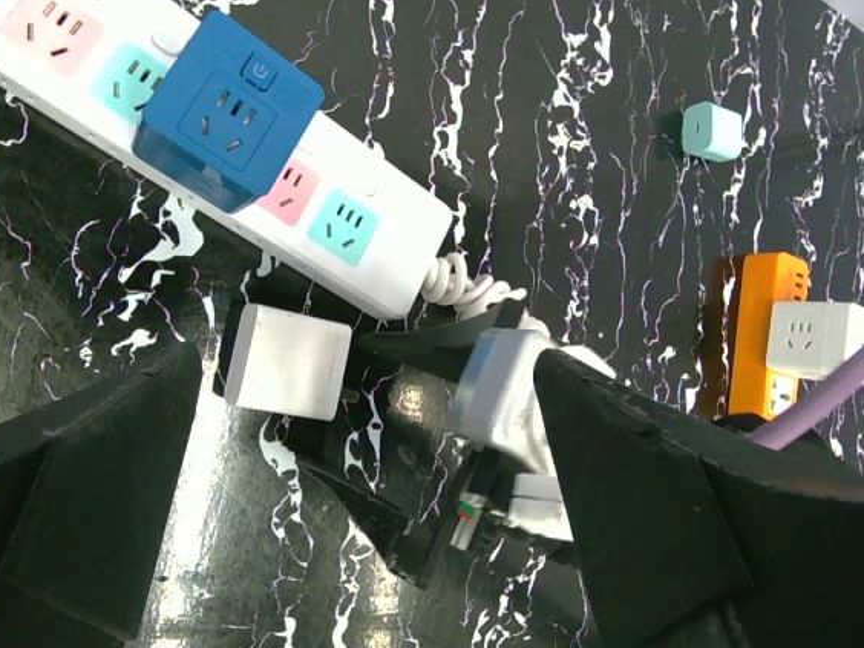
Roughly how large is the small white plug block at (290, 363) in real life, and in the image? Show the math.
True span ≈ 6.1 cm
Opposite edges: (233, 352), (344, 375)
Span in the image = sqrt((344 - 233)^2 + (375 - 352)^2) = 113 px
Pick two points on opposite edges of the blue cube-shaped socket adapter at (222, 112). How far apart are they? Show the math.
True span ≈ 5.8 cm
Opposite edges: (165, 75), (288, 155)
Span in the image = sqrt((288 - 165)^2 + (155 - 75)^2) = 147 px
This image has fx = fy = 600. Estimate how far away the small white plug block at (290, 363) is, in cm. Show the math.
Depth = focal length * true span / span in the image = 600 * 6.1 / 113 = 32.4 cm
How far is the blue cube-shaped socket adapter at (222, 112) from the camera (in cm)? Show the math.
Depth = focal length * true span / span in the image = 600 * 5.8 / 147 = 23.7 cm
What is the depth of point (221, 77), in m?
0.245
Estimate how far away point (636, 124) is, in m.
0.494
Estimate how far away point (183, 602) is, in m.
0.316
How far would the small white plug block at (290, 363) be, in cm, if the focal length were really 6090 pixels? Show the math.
Depth = focal length * true span / span in the image = 6090 * 6.1 / 113 = 328.8 cm
